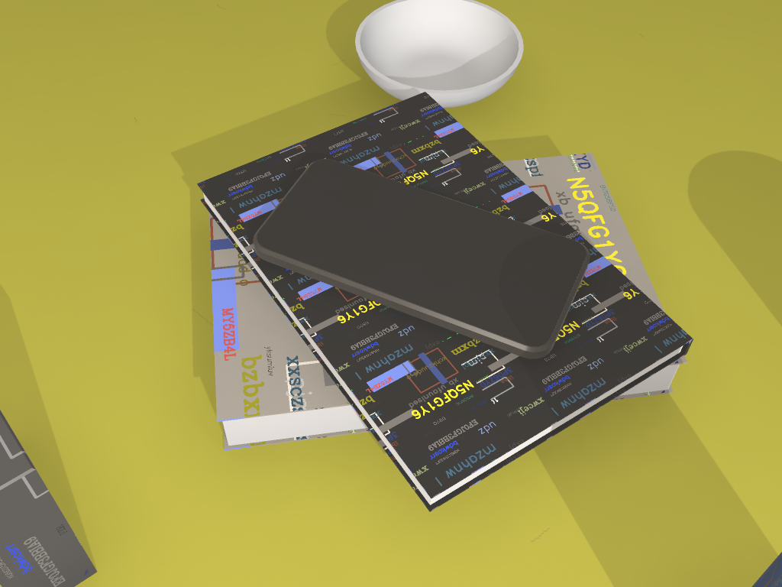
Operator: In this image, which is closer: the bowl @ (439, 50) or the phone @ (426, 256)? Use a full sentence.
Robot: Between the bowl @ (439, 50) and the phone @ (426, 256), the one closer to the camera is the phone.
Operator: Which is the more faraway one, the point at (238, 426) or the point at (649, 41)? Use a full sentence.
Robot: From the camera's viewpoint, the farther of the point at (238, 426) and the point at (649, 41) is the point at (649, 41).
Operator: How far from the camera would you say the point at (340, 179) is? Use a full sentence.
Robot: The point at (340, 179) appears at a camera distance of 44.1 cm.
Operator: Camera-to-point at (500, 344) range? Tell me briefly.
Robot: The point at (500, 344) sits 38.2 cm from the camera.
